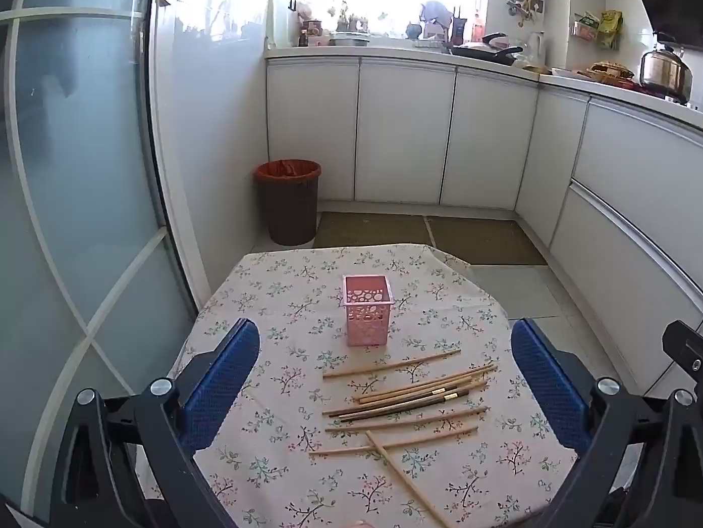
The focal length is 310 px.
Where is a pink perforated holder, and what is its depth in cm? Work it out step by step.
Position in the image: (368, 294)
Edges: (368, 275), (368, 345)
Apparent span = 345 − 275 = 70 px
Actual span ≈ 12.1 cm
Distance = focal length × actual span ÷ apparent span = 310 × 12.1 ÷ 70 = 53.6 cm
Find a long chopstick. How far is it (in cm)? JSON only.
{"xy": [438, 355], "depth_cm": 50.0}
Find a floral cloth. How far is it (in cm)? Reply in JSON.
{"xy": [486, 479], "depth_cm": 30.4}
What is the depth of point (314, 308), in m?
0.582
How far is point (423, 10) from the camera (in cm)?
125.9
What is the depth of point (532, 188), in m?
1.321
